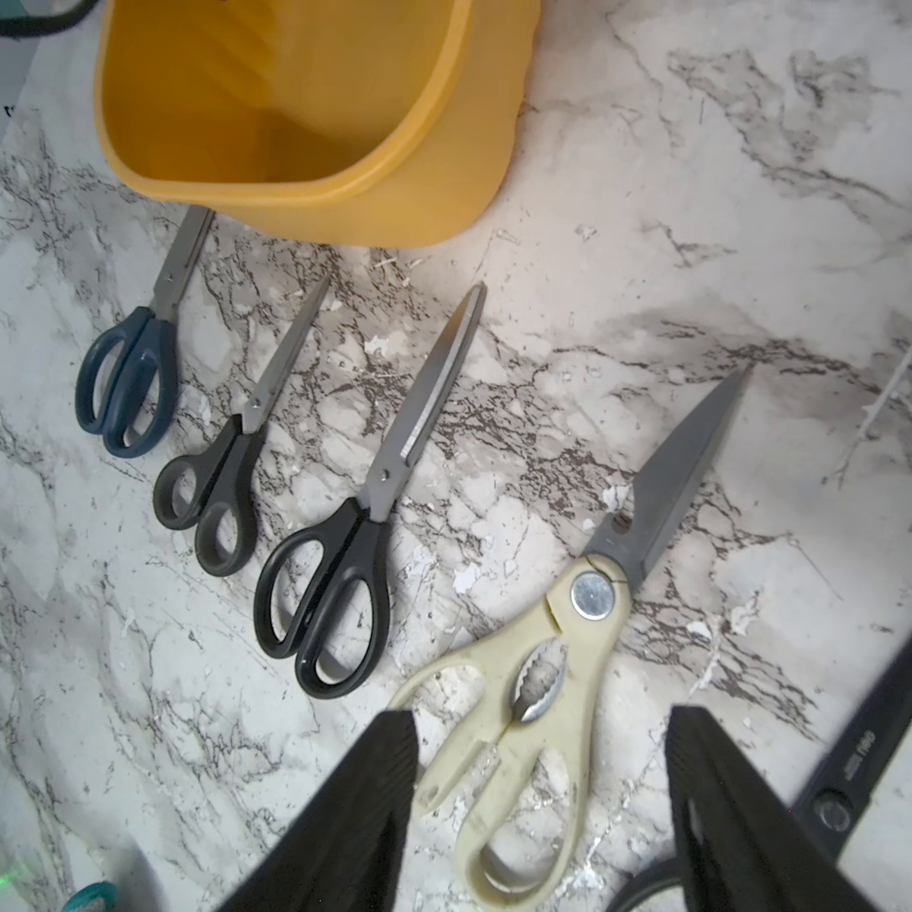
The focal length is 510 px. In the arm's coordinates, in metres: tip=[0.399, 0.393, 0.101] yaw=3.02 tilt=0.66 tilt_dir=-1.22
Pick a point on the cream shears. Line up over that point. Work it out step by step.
Cream shears: pixel (590, 595)
Spot straight below the gripper: (602, 648)
Offset right in the picture ~ -0.004 m
Offset up in the picture ~ 0.016 m
Picture right, in the arm's axes = (cos(yaw), sin(yaw)) = (cos(3.02), sin(3.02)) = (-0.993, 0.121)
Picture up, in the arm's axes = (-sin(yaw), cos(yaw)) = (-0.121, -0.993)
Move = offset right * picture right + offset up * picture up = -0.004 * (-0.993, 0.121) + 0.016 * (-0.121, -0.993) = (0.002, -0.016) m
New position = tip + move = (0.399, 0.393) + (0.002, -0.016) = (0.401, 0.377) m
Length of the move = sqrt(0.002**2 + (-0.016)**2) = 0.016 m
Lined up already (within 0.02 m)? 0.016 < 0.02, so yes
